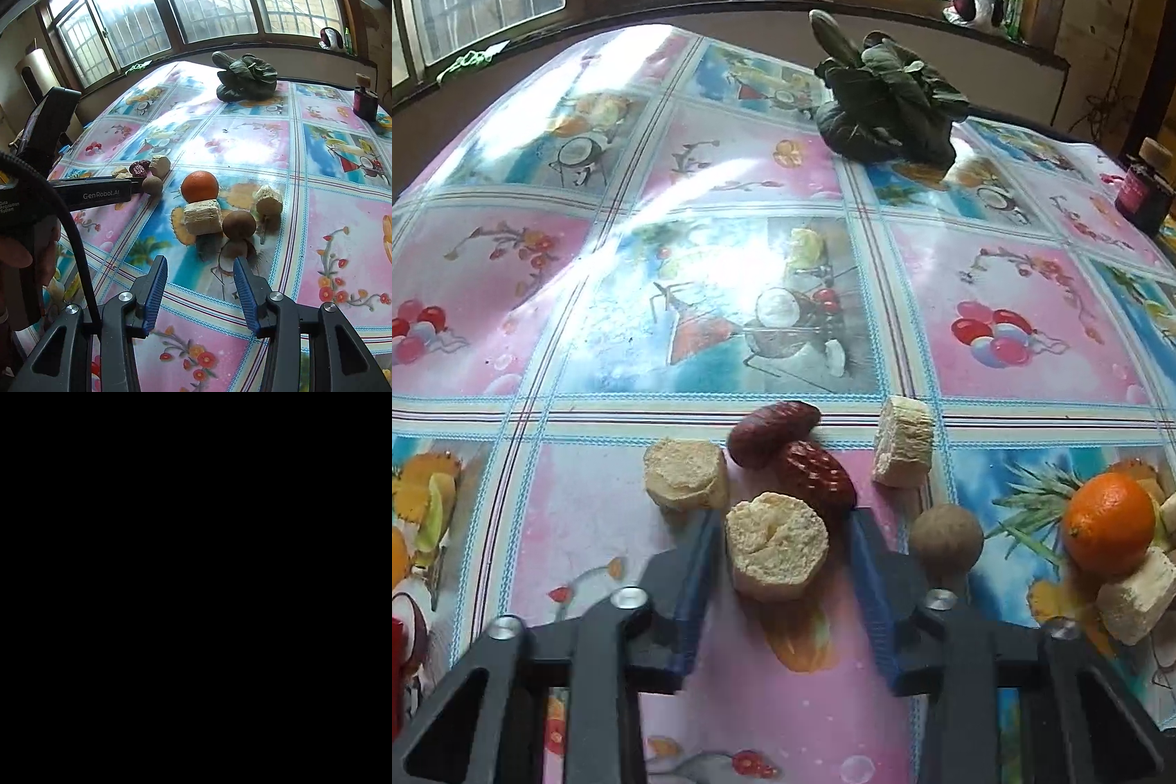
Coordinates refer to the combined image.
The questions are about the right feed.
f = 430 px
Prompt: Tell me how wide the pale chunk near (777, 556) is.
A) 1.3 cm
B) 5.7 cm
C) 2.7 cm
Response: C)

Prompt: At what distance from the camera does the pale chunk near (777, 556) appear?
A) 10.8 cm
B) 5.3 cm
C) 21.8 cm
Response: A)

